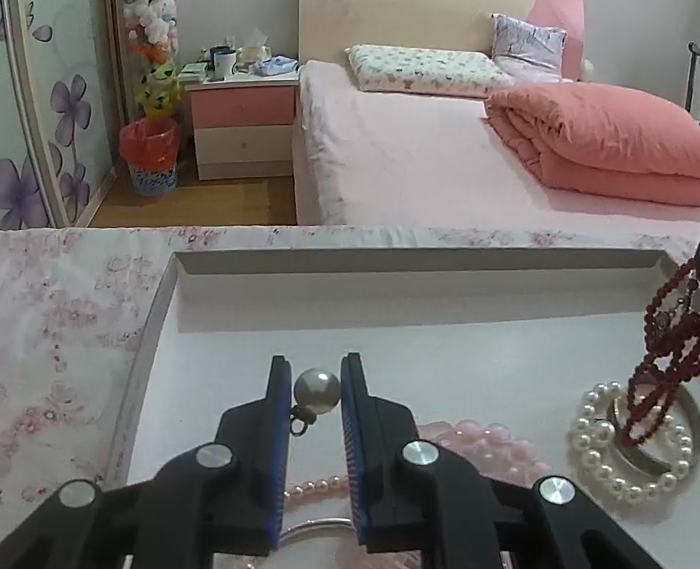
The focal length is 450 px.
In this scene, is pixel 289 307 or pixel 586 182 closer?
pixel 289 307

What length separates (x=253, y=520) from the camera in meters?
0.067

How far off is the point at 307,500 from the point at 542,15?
7.850ft

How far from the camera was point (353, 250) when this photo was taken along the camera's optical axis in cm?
23.6

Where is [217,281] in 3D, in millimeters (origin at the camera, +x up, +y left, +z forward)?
(1, 70, 231)

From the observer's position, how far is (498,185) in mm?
1079

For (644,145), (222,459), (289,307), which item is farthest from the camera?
(644,145)

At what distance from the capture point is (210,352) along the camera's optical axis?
0.214m

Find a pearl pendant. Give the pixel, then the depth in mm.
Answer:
[315,392], 123 mm

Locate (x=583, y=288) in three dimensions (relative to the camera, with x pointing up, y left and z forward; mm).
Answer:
(-4, -151, 262)

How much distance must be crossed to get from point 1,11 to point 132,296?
51.41 inches

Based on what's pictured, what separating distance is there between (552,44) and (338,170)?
1541 mm

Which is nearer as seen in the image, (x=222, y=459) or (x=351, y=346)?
(x=222, y=459)

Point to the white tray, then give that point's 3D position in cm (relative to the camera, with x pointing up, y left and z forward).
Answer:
(537, 263), at (1.2, -11.4, 25.6)

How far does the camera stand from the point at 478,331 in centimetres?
23.9

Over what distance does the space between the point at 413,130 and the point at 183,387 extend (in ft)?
4.115

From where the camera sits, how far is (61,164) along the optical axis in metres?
1.325

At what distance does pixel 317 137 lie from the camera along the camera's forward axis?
126.5cm

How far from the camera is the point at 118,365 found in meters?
0.203
